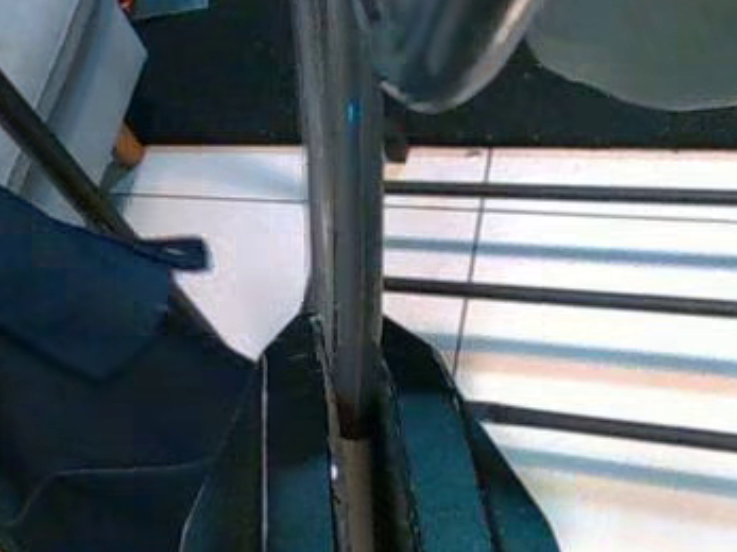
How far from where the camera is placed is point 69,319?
0.29 m

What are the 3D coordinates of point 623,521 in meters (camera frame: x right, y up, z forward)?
(0.210, -0.203, 0.753)

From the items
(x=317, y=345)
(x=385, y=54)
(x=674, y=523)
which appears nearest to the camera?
(x=385, y=54)

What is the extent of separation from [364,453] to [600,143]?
895 millimetres

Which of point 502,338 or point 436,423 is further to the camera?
point 502,338

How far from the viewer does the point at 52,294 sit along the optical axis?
280 mm

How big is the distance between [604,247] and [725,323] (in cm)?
12.9

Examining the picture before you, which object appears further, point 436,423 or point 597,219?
point 597,219

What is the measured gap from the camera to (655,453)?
77.5cm

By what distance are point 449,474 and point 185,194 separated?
1.00 meters

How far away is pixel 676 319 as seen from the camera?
0.83m

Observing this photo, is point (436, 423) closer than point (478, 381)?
Yes

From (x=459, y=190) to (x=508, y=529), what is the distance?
882mm

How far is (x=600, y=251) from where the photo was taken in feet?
2.87

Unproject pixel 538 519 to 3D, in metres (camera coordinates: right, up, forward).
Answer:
(0.014, -0.020, 0.074)

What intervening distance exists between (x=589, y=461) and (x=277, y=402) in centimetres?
74.6

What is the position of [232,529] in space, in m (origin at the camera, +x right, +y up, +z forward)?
(-0.011, -0.020, 0.070)

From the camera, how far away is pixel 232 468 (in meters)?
0.07

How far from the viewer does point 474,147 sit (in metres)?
0.97

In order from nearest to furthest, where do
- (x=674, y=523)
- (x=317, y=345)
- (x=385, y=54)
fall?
(x=385, y=54)
(x=317, y=345)
(x=674, y=523)

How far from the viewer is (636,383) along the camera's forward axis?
2.652 ft

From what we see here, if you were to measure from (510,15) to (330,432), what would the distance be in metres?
0.04

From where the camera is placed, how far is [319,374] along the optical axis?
0.279ft
